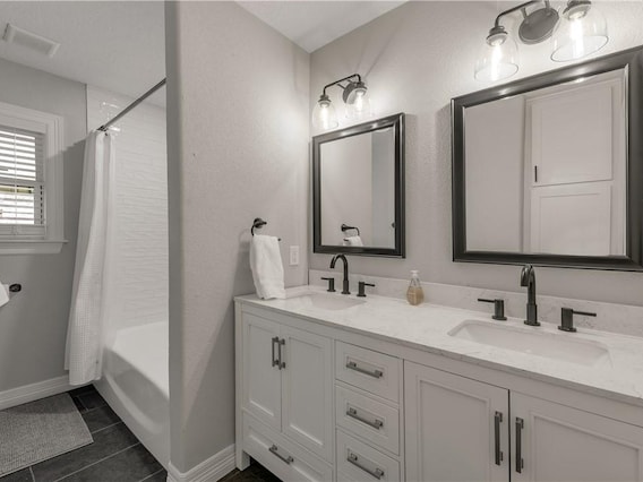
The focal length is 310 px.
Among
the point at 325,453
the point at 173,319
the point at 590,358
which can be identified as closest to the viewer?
the point at 590,358

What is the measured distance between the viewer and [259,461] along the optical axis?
1561 mm

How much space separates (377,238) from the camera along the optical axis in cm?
182

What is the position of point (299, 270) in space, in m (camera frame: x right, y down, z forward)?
(-0.15, 0.20, 2.11)

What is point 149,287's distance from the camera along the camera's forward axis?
2.81 metres

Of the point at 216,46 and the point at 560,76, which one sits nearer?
the point at 560,76

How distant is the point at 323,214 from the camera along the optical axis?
208 cm

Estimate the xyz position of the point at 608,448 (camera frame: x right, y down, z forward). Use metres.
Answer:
(0.69, 0.50, 0.73)

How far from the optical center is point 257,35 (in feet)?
6.01

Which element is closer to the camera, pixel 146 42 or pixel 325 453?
pixel 325 453

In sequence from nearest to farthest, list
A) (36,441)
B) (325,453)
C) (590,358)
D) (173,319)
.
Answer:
1. (590,358)
2. (325,453)
3. (173,319)
4. (36,441)

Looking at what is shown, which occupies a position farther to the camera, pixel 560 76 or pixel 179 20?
pixel 179 20

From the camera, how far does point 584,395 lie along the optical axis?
753 millimetres

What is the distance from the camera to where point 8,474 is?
1.63 m

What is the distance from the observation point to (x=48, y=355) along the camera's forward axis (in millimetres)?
2440

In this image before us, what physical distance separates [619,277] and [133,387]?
2556 mm

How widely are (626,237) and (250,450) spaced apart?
1.90 m

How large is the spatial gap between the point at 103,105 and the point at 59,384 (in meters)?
2.31

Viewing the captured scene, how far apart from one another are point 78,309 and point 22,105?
5.17 ft

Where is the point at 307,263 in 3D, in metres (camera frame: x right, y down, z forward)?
(-0.10, 0.15, 2.17)

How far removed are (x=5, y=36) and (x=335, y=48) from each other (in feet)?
6.96

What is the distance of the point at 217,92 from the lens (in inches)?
64.1

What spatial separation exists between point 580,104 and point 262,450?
81.6 inches
